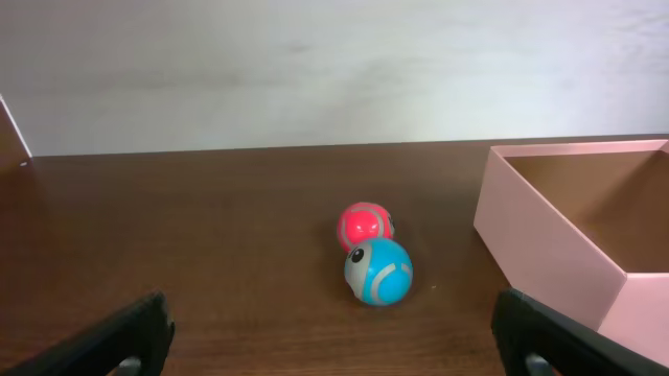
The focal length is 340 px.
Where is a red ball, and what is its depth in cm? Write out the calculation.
Pixel: (366, 220)
Opposite edges: (338, 232), (389, 216)
Size in pixels = √((389 - 338)² + (232 - 216)²) = 53 px
Actual size ≈ 5.3 cm
Depth = focal length · actual size / size in pixels = 340 · 5.3 / 53 = 34.0 cm
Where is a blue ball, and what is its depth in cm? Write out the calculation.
Pixel: (377, 267)
Opposite edges: (345, 272), (412, 272)
Size in pixels = 412 - 345 = 67 px
Actual size ≈ 5.6 cm
Depth = focal length · actual size / size in pixels = 340 · 5.6 / 67 = 28.4 cm
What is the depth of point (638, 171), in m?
0.364
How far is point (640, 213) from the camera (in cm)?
37.0
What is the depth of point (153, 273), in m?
0.349
